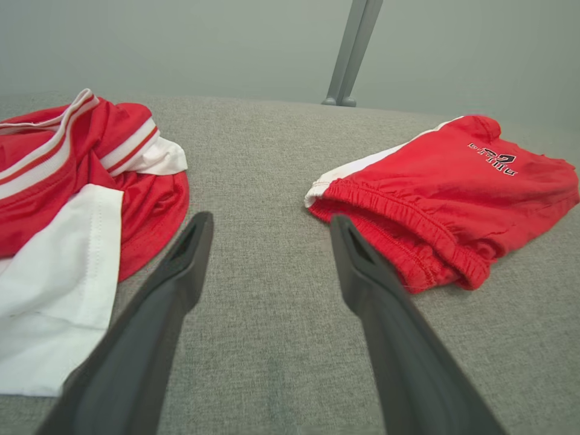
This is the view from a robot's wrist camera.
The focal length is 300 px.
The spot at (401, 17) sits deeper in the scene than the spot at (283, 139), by 322 millimetres.
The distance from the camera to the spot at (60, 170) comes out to 154 millimetres.
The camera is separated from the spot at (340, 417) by 153 millimetres.
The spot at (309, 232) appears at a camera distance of 222 millimetres.
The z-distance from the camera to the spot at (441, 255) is 199 millimetres.
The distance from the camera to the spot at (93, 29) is 504 millimetres.
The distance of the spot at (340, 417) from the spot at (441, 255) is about 116 millimetres.
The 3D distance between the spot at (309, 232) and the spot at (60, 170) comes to 165 millimetres.
